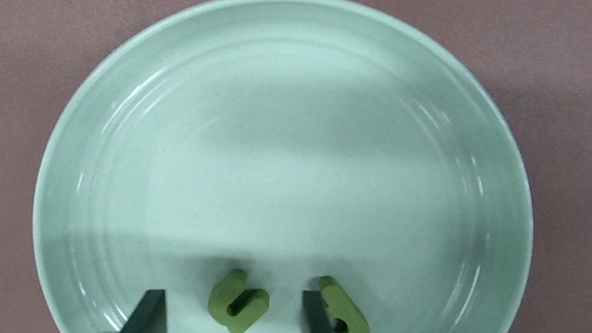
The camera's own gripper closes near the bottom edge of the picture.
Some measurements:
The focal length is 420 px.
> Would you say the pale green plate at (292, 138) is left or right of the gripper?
Should be right.
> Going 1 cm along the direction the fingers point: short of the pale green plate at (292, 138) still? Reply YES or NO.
YES
